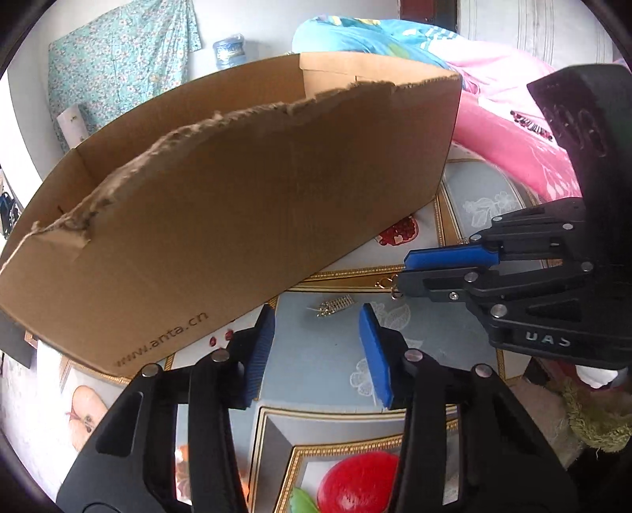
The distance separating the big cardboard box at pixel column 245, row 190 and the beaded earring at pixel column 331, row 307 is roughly 3.5 inches.
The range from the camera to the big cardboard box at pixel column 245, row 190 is 3.4 inches.
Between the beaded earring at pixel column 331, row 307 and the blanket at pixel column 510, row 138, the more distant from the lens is the blanket.
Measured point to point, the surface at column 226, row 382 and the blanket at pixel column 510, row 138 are 15.5 inches apart.
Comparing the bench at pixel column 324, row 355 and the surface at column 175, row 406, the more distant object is the bench at pixel column 324, row 355.
